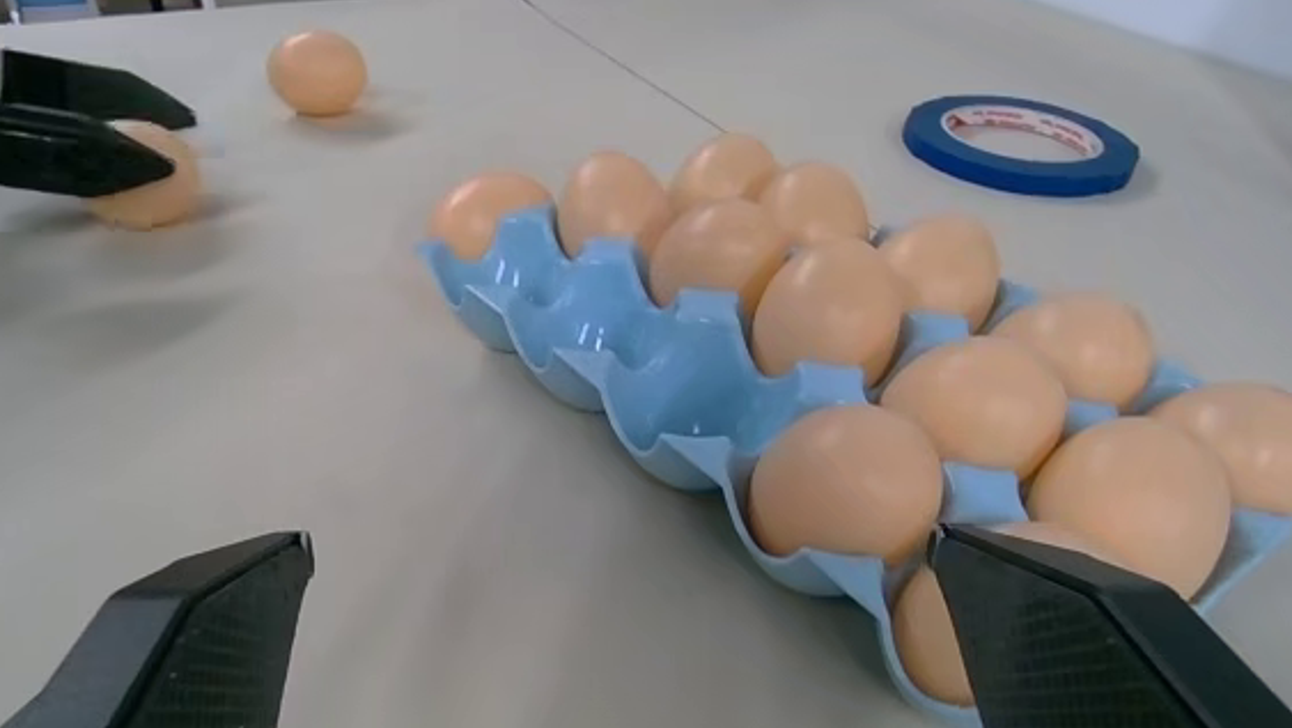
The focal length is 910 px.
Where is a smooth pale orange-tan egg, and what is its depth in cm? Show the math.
Position in the image: (850, 483)
Endpoints: (754, 476), (942, 487)
Apparent span = sqrt((942 - 754)**2 + (487 - 476)**2) = 188 px
Physical span ~ 4.1 cm
Depth = focal length * physical span / apparent span = 910 * 4.1 / 188 = 19.8 cm
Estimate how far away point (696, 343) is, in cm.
25.4
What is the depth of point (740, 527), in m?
0.213
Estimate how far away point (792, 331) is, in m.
0.250
